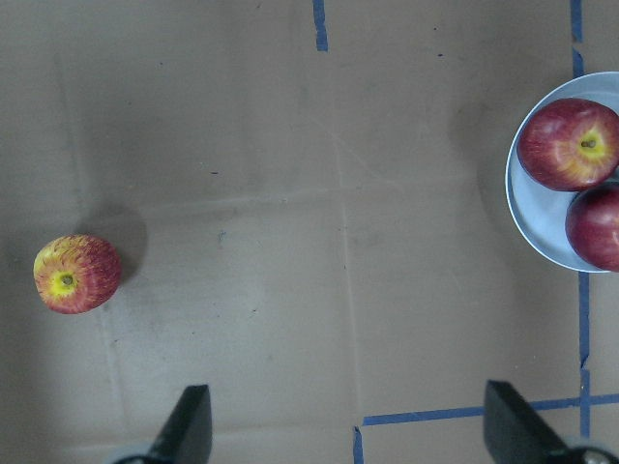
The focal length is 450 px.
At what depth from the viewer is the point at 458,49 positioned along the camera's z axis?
1.366 feet

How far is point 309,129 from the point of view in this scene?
16.85 inches

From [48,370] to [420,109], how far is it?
45.8cm

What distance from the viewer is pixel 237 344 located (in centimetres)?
45.8

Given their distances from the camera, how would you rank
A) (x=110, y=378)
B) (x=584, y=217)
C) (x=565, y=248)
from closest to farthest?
(x=584, y=217) → (x=565, y=248) → (x=110, y=378)

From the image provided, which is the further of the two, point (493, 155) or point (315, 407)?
point (315, 407)

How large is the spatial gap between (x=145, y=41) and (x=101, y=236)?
192mm

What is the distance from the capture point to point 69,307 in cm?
39.2

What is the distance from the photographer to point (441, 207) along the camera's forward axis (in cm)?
43.7

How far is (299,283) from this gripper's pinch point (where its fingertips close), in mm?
289

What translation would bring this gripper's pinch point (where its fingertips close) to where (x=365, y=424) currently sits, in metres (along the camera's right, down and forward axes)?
(0.045, 0.142, 0.308)

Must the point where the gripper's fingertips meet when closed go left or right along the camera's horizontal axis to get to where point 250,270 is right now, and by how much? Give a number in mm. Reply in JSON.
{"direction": "left", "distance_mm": 73}

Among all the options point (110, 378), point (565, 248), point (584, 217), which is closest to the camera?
point (584, 217)

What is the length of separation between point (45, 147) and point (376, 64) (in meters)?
0.326

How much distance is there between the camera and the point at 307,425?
1.540ft

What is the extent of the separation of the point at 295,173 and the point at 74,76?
0.745 ft

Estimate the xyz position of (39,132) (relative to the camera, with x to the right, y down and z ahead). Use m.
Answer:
(-0.261, -0.097, 0.431)

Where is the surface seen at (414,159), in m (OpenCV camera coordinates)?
(0.099, -0.072, 0.430)

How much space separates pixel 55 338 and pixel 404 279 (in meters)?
0.361

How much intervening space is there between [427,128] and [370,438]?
12.69 inches

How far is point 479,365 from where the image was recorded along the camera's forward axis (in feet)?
1.505

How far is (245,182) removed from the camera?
43.5 centimetres

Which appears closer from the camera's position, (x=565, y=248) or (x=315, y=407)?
(x=565, y=248)

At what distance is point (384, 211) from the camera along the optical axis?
0.438 meters

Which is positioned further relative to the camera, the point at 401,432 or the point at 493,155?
the point at 401,432

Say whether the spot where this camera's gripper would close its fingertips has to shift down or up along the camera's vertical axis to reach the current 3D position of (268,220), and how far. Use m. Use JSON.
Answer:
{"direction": "up", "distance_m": 0.070}

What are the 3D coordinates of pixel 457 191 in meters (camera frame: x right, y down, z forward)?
(0.142, -0.040, 0.434)
